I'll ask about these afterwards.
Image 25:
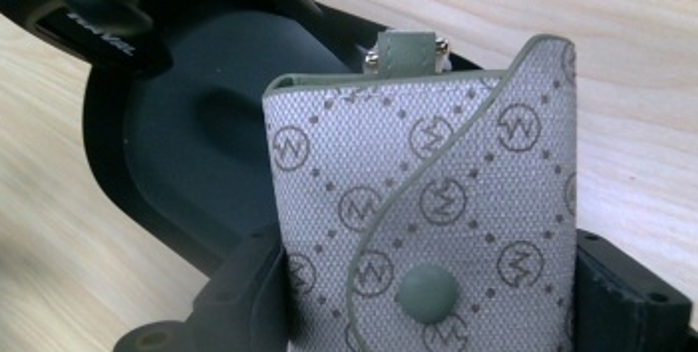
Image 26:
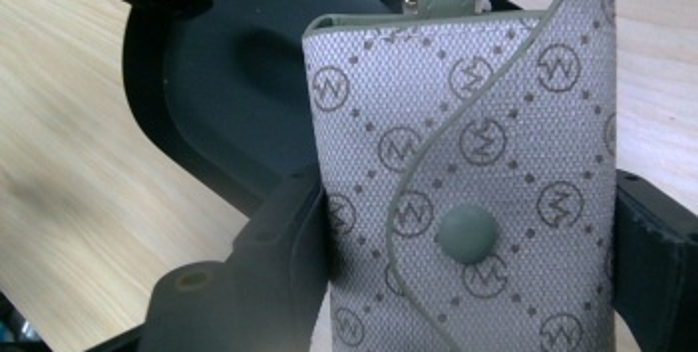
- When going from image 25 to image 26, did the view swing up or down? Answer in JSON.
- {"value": "down"}
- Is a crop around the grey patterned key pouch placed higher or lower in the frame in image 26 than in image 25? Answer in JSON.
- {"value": "higher"}
